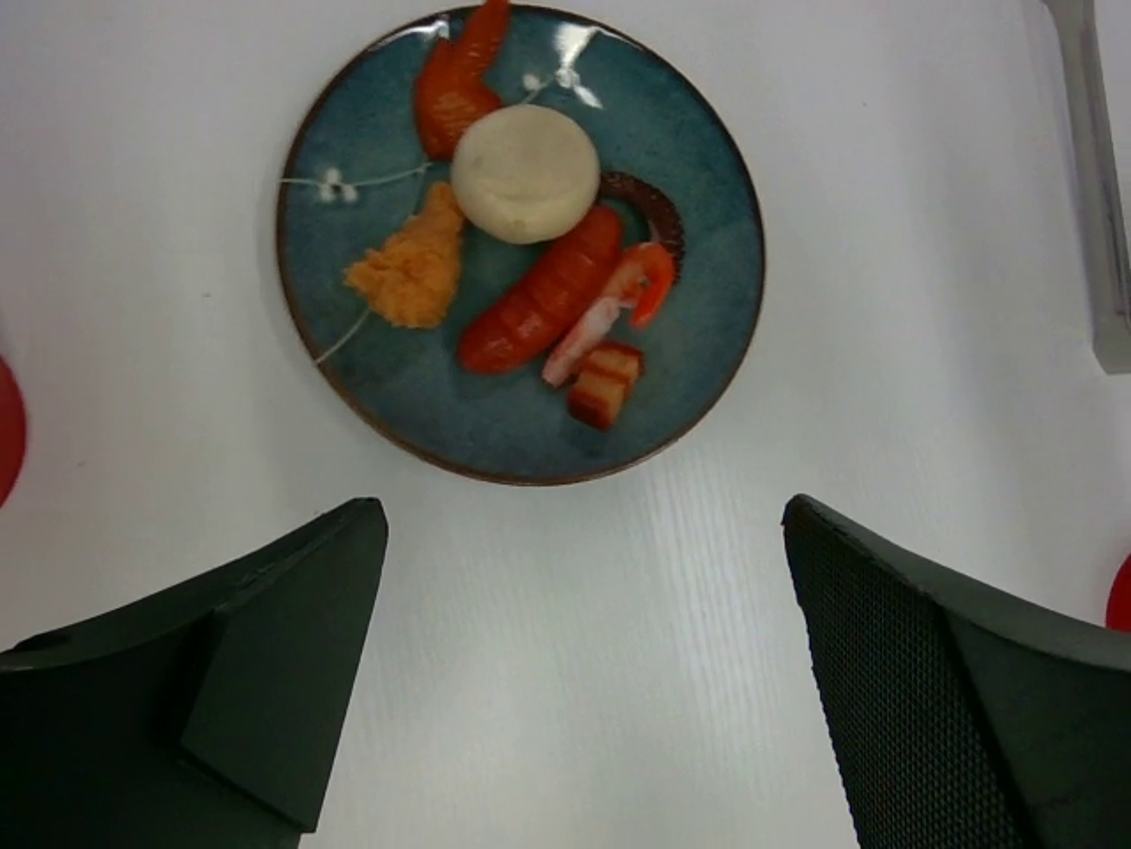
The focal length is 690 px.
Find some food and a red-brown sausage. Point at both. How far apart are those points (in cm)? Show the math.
Food: at (523, 167), depth ≈ 26.9 cm
Red-brown sausage: at (543, 305), depth ≈ 28.2 cm
Gap in the image plane ≈ 5.2 cm
Depth gap = 28.2 - 26.9 = 1.3 cm
Distance = √(gap in the image plane² + depth gap²) = √(5.2² + 1.3²) = 5.4 cm
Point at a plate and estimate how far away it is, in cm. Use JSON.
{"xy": [356, 175], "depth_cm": 29.2}
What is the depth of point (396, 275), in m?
0.265
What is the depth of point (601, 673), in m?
0.308
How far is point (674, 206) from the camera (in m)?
0.323
